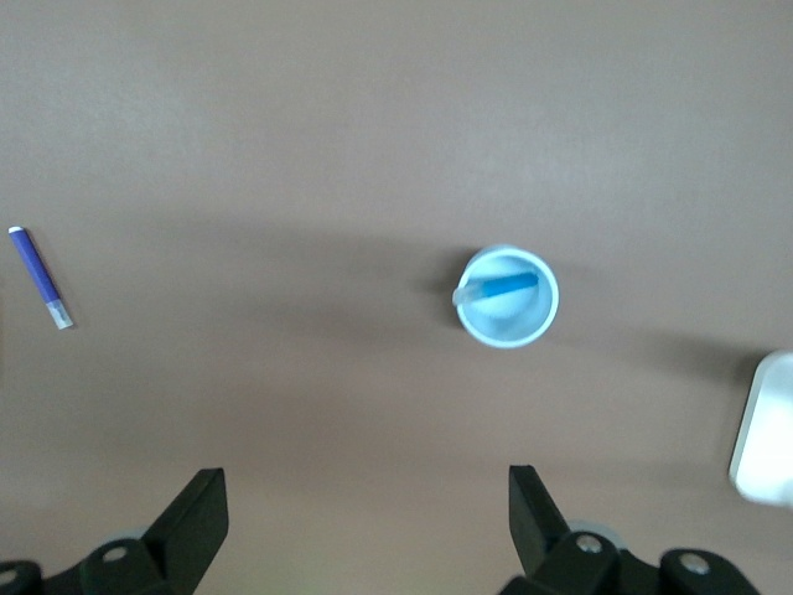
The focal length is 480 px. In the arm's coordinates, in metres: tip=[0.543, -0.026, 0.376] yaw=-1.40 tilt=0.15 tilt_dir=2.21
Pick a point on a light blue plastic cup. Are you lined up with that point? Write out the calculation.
Light blue plastic cup: at (508, 321)
Going straight down, the gripper lands at: (433, 289)
Gap right in the image ≈ 0.080 m
Gap up in the image ≈ -0.029 m
Image right, in the arm's axes = (cos(yaw), sin(yaw)) = (cos(-1.40), sin(-1.40)) = (0.170, -0.985)
Image up, in the arm's axes = (-sin(yaw), cos(yaw)) = (0.985, 0.170)
Move = gap right × image right + gap up × image up = 0.080 × (0.170, -0.985) + (-0.029) × (0.985, 0.170) = (-0.015, -0.084) m
Goal = tip + move = (0.543, -0.026) + (-0.015, -0.084) = (0.528, -0.110) m
Distance to move = √((-0.015)² + (-0.084)²) = 0.085 m
Lined up (within 0.02 m)? 0.085 ≥ 0.02, so no
